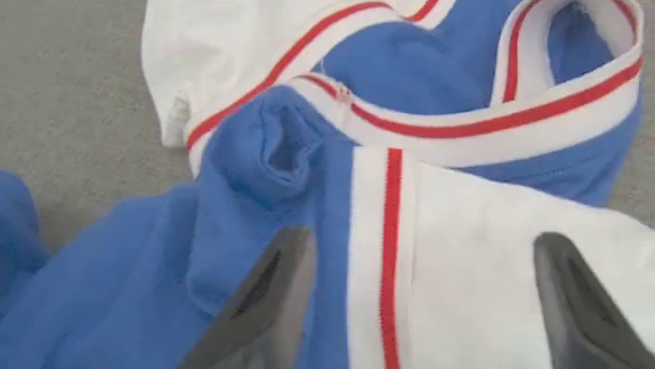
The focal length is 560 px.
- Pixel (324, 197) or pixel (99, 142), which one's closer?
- Pixel (324, 197).
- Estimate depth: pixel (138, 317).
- 163 millimeters.
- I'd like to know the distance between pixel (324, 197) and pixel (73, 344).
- 85 millimeters.
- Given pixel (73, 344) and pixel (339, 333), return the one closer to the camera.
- Pixel (339, 333).
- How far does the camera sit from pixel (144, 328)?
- 162 millimeters.
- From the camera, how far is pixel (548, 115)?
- 166 millimeters.
